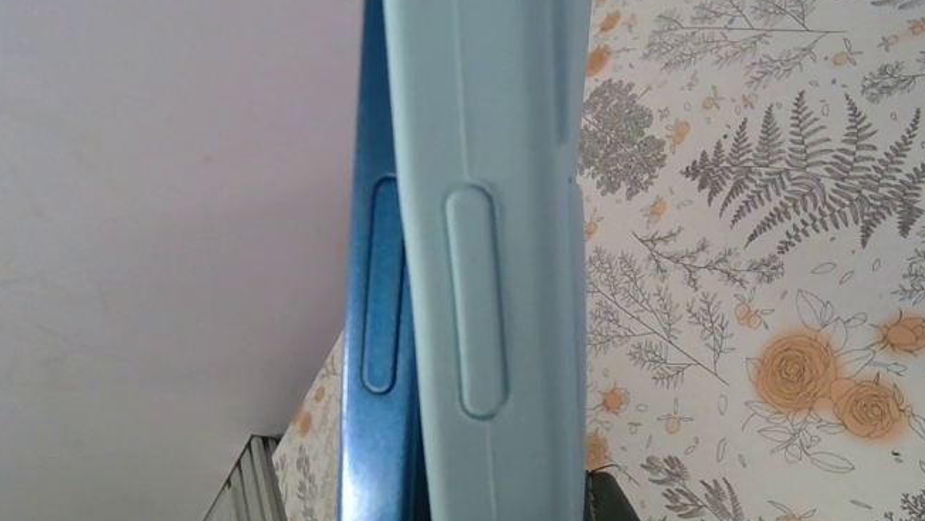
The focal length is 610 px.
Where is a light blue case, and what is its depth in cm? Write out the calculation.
Location: (487, 7)
Edges: (412, 288), (582, 288)
Size in the image = 582 - 412 = 170 px
Actual size: about 1.3 cm
Distance = focal length * actual size / size in the image = 610 * 1.3 / 170 = 4.7 cm
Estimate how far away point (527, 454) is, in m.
0.05
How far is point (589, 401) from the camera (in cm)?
40.8
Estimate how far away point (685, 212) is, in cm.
40.1
